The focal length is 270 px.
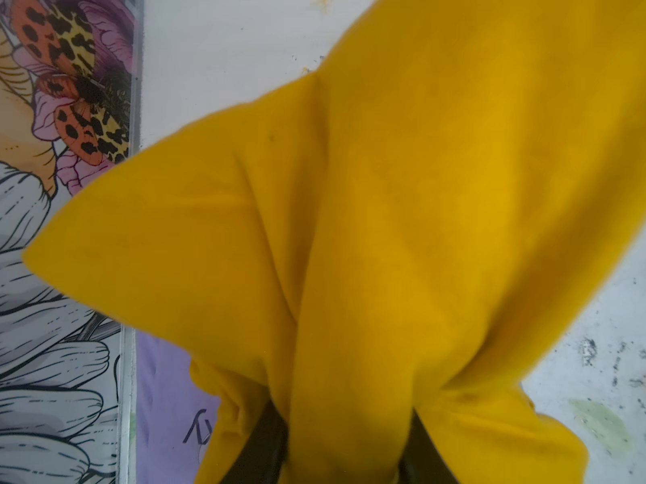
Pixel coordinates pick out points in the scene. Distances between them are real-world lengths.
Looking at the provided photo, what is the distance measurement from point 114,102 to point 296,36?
0.742 ft

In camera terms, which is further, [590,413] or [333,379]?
[590,413]

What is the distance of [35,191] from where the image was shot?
9.47 inches

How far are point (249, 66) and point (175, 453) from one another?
1.018 ft

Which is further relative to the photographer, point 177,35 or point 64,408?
point 177,35

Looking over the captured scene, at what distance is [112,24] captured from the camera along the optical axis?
33.3cm

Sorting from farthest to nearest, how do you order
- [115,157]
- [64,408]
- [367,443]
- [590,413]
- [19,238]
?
[115,157] → [64,408] → [19,238] → [590,413] → [367,443]

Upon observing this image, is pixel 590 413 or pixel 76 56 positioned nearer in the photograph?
pixel 590 413

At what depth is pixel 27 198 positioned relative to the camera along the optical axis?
0.24 meters

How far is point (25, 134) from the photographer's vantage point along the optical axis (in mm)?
237

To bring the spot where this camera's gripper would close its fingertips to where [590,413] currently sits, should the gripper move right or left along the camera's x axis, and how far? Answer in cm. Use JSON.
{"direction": "right", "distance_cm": 18.7}

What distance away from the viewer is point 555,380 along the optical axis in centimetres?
19.3

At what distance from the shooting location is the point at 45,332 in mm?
240

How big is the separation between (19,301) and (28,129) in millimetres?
132

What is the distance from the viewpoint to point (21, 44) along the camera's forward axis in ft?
0.79

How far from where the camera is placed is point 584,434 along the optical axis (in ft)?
0.61

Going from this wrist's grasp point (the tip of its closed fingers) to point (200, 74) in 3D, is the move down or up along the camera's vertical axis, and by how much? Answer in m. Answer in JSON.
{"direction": "up", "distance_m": 0.210}

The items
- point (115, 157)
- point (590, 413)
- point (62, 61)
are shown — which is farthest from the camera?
point (115, 157)

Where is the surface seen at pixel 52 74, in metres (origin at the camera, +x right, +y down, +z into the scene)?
(-0.249, -0.145, 0.262)

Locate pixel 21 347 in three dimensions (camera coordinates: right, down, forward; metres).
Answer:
(-0.229, 0.075, 0.224)

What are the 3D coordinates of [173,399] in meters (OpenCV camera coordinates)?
(-0.101, 0.100, 0.195)

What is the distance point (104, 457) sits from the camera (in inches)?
11.00

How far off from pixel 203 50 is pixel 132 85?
0.13m

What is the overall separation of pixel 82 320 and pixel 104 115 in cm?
20.5

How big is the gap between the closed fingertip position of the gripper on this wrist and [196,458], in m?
0.15

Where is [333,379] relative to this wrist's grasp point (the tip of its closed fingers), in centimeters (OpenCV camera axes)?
(-0.2, -1.4, -2.3)

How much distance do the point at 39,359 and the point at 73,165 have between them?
0.16 m
